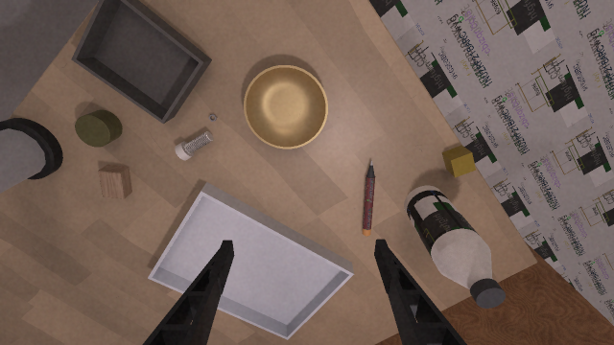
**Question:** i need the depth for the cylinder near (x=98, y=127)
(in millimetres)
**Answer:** 387 mm

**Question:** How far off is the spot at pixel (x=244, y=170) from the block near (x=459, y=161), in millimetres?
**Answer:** 315 mm

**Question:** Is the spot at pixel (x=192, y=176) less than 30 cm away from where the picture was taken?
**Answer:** no

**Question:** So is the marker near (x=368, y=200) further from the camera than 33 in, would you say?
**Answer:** no

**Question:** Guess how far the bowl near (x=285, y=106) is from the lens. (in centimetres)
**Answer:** 40.5 cm

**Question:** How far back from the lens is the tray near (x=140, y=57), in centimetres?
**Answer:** 37.7 cm

